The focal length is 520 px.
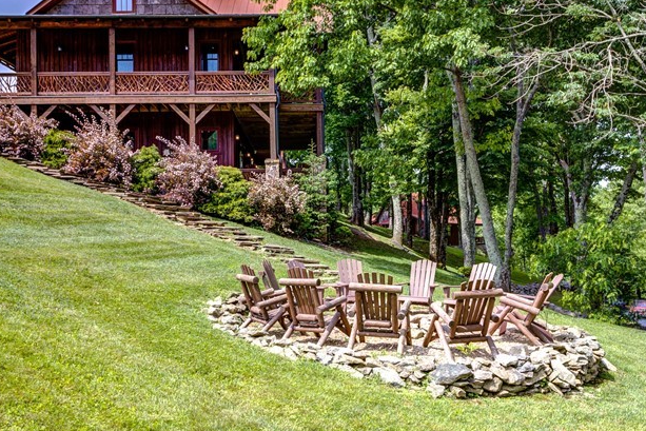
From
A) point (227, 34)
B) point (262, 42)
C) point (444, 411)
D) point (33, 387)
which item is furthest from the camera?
point (227, 34)

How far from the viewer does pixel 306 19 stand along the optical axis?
51.0ft

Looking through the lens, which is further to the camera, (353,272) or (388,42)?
(388,42)

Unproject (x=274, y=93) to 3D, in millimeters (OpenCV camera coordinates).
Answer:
(-1786, -4470, 19390)

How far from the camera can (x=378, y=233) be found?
85.5 ft

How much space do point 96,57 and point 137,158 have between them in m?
6.90

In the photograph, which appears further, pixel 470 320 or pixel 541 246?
pixel 541 246

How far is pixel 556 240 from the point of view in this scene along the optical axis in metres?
15.8

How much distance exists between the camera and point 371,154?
18828 mm

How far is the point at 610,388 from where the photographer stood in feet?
20.1

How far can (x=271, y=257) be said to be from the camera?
12.6 meters

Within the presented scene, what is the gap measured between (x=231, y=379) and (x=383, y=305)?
2487 mm

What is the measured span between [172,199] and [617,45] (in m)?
13.3

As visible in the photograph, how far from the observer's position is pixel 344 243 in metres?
18.8

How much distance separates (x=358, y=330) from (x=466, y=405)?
6.41 ft

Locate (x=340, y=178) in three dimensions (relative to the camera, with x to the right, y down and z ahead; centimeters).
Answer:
(97, -199, 2875)

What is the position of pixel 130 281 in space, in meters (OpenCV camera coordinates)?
(-2.98, 1.03, 8.07)

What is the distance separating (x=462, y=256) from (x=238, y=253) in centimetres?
1895

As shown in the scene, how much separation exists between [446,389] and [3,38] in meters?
23.1

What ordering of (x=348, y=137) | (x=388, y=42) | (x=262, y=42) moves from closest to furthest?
(x=388, y=42) → (x=262, y=42) → (x=348, y=137)

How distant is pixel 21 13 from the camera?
65.1 feet

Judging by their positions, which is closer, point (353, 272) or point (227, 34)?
point (353, 272)

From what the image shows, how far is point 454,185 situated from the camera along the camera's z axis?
20665mm
